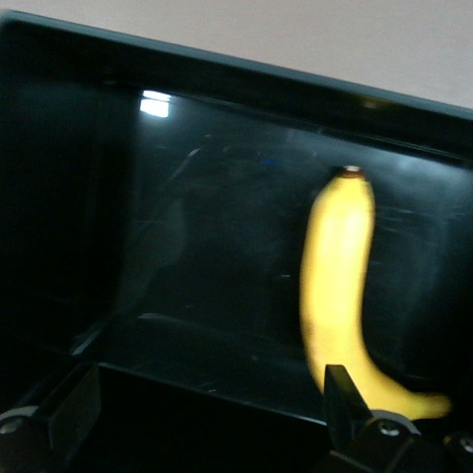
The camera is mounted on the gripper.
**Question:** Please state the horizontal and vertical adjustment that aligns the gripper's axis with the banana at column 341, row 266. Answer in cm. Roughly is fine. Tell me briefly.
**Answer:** You'd move 7 centimetres to the right and 4 centimetres up.

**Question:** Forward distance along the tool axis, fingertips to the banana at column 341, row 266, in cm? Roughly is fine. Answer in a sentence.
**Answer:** Measured along the approach axis, the fingertips are short of the banana at column 341, row 266 by 7 centimetres.

